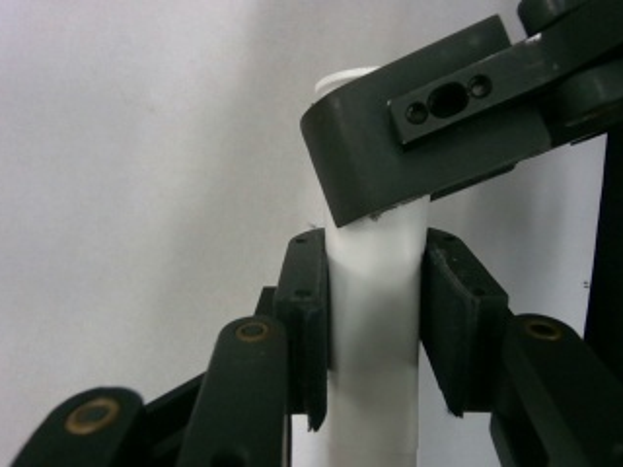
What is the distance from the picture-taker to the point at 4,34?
16.7 centimetres

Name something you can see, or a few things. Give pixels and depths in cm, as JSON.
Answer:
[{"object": "white tube", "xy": [372, 292], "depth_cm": 8.2}]

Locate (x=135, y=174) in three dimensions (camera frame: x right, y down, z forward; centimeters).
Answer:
(-6.6, -2.3, 16.4)

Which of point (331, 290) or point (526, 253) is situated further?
point (526, 253)

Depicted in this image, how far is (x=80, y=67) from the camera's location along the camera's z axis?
0.548 feet

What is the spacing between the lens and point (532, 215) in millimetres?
171

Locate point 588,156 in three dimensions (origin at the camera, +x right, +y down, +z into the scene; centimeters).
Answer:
(12.0, -3.3, 17.5)

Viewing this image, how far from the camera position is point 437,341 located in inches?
3.23

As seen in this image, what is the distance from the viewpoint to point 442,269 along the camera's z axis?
0.08 metres

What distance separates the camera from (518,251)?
169mm

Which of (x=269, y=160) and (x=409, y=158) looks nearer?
(x=409, y=158)

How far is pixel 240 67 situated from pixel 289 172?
47 millimetres

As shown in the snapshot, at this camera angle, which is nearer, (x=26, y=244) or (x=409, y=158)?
(x=409, y=158)

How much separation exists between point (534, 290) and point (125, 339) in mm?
160

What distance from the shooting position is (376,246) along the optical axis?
0.08 m

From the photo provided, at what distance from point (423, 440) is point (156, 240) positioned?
0.13m

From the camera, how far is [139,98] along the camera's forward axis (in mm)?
167

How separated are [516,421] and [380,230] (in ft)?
0.13
